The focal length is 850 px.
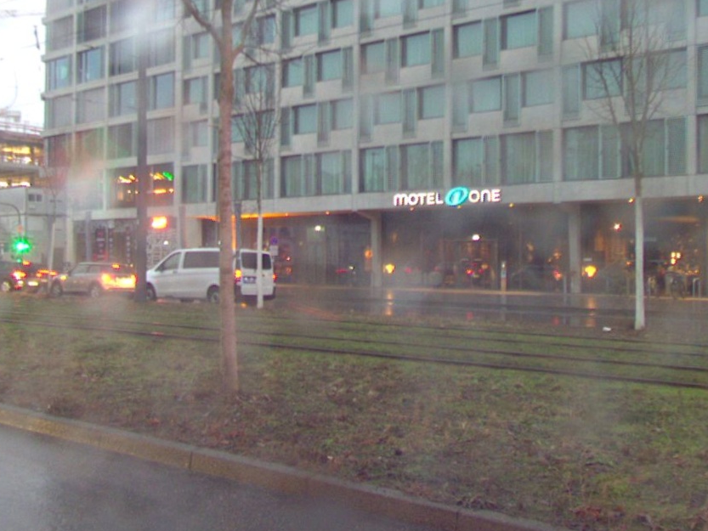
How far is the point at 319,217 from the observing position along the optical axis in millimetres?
50444

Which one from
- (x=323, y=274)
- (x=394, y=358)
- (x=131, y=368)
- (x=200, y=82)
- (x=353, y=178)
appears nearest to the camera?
(x=131, y=368)

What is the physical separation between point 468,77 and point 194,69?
20.3m

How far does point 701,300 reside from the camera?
120 feet

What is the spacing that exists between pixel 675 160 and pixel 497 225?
32.2 ft

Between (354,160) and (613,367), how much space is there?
36.8 m

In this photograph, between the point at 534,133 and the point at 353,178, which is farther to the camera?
the point at 353,178

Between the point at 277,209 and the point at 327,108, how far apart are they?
6.53 meters

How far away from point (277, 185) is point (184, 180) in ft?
28.2

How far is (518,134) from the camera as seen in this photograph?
40741mm

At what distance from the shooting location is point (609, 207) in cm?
4019

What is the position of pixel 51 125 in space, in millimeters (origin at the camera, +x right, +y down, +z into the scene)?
(-24770, -11151, 67333)

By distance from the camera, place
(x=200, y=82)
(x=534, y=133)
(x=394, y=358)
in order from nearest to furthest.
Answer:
(x=394, y=358) < (x=534, y=133) < (x=200, y=82)

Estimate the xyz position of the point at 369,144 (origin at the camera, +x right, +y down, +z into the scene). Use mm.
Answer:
(792, -6353, 45605)

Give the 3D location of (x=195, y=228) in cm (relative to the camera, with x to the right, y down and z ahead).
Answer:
(-1074, -245, 5670)

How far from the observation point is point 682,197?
119ft

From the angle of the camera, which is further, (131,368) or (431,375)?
(131,368)

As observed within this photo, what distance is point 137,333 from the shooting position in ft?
46.4

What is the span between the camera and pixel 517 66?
4062 centimetres

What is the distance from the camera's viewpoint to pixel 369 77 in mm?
45809

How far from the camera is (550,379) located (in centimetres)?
891

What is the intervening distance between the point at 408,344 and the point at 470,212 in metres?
32.4

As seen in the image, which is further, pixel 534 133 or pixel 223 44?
pixel 534 133
